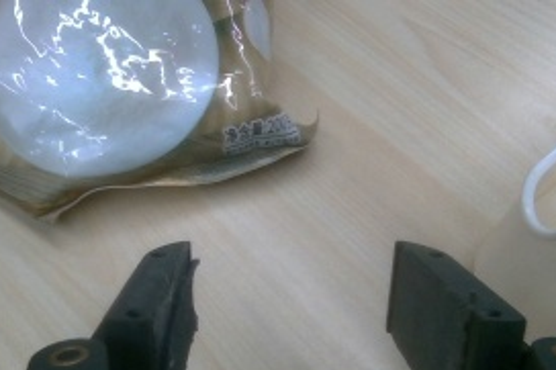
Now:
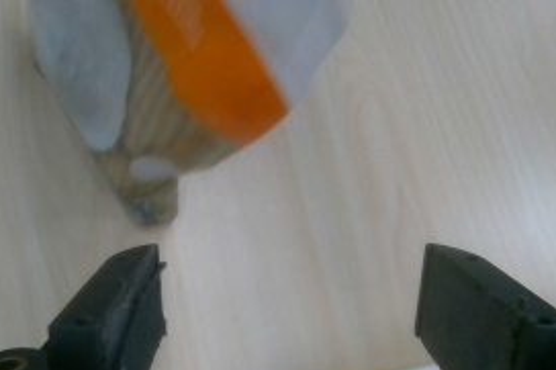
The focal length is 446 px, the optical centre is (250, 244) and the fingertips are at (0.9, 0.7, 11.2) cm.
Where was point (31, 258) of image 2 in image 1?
[37, 293]
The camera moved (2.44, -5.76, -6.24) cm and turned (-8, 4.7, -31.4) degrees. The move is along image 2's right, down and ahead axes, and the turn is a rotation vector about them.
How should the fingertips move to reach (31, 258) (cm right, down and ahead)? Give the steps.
Match in image 1: (37, 293)
Lens distortion: small
Without the rotation = (37, 293) rotated by (8, -4.7, 31.4) degrees = (12, 99)
Shift in y = 99 − 258 = -159 px
Pixels from centre = 99 − 244 = -145 px
Depth = (focal length × move down − pixels from centre × move ahead) / shift = (446 × (-5.76) − (-145) × (-6.24)) / (-159) = (-2568.96 − 904.8) / (-159) = -3473.76 / (-159) = 21.8 cm
Right of the camera = (x − centre x) × depth / focal length = (31 − 250) × 21.8 / 446 = -10.7 cm
Down from the camera = (y − centre y) × depth / focal length = (258 − 244) × 21.8 / 446 = 0.7 cm
Offset = (right, down, depth) − fingertips = (-10.7, 0.7, 21.8) − (0.9, 0.7, 11.2) = (-11.6, 0.0, 10.6) cm
Between the fingers? no
